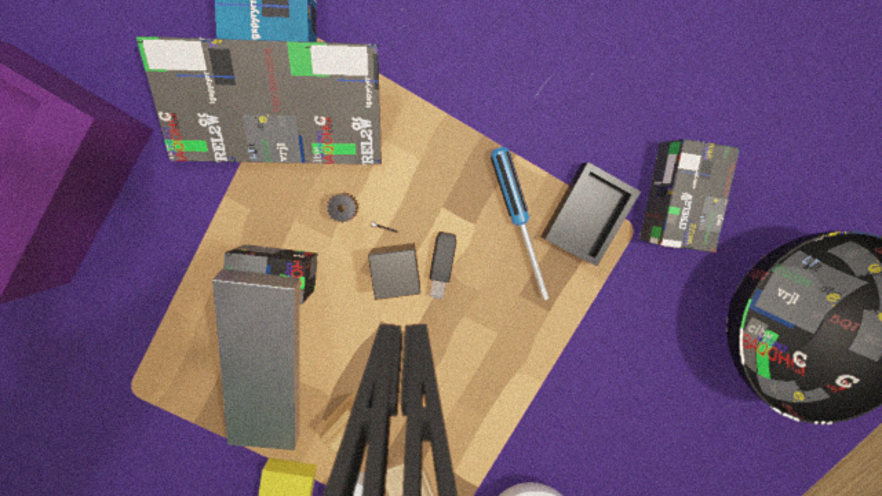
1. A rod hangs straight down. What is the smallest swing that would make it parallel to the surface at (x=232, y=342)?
72°
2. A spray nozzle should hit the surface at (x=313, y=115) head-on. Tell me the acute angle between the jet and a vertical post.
22°
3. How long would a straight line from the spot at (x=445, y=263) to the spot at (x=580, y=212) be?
0.124 m
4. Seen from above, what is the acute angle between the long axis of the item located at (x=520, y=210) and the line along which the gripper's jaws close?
72°
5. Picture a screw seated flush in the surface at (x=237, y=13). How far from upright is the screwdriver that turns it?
0°
